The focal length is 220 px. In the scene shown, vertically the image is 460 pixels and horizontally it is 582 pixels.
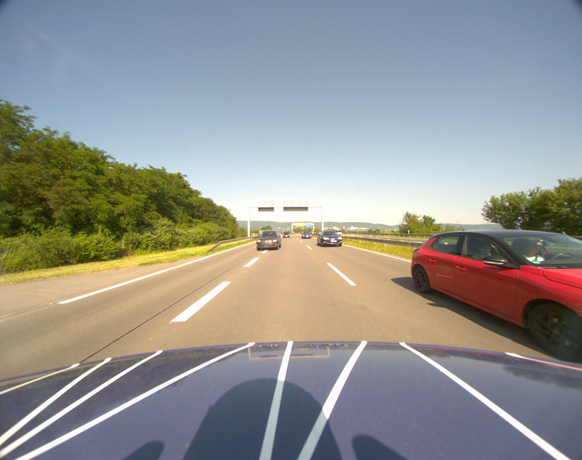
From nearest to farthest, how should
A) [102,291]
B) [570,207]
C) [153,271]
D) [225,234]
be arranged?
[102,291], [153,271], [570,207], [225,234]

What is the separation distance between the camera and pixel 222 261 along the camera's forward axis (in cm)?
1288

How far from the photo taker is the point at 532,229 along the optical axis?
22188mm

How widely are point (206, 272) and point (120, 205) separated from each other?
60.1 ft

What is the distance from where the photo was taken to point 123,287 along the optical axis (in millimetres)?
7202

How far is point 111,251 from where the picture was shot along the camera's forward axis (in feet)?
58.1

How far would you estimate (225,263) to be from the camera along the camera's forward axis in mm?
11844

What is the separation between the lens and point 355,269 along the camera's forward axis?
8.92 meters

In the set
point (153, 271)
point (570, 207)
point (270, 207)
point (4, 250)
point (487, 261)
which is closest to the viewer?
point (487, 261)

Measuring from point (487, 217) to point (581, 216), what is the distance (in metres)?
7.39

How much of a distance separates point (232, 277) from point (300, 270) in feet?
9.08

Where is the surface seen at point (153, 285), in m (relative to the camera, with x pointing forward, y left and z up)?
(7.38, 4.70, -1.89)

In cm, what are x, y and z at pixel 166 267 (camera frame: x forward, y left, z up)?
(1120, 645, -194)

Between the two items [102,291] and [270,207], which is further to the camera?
[270,207]

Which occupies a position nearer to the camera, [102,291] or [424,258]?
[424,258]

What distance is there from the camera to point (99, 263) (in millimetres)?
16275

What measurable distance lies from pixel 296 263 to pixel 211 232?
2884 centimetres

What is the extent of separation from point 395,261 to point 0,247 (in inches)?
897

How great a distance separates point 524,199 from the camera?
2213 cm

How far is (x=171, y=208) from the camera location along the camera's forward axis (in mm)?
33053

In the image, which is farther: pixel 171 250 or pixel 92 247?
pixel 171 250

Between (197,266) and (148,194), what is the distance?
25.3m

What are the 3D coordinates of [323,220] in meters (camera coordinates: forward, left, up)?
(45.55, -6.73, 1.88)
